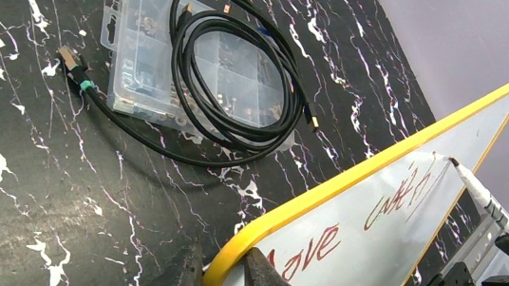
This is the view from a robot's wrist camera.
<question>Nudging the marker at (482, 198) sideways with fingers on its left side in the camera's view: toward the gripper or away from the gripper?</question>
<answer>away from the gripper</answer>
<question>Would a gripper starting at the left edge of the image have more or less risk of hitting the whiteboard at (343, 239) than one at the right edge?</question>
<answer>less</answer>
<question>From the middle of the image, which direction, left or right, should a sideways sweep go so that it meets the whiteboard at (343, 239) on its way to the border?</question>
<answer>right</answer>
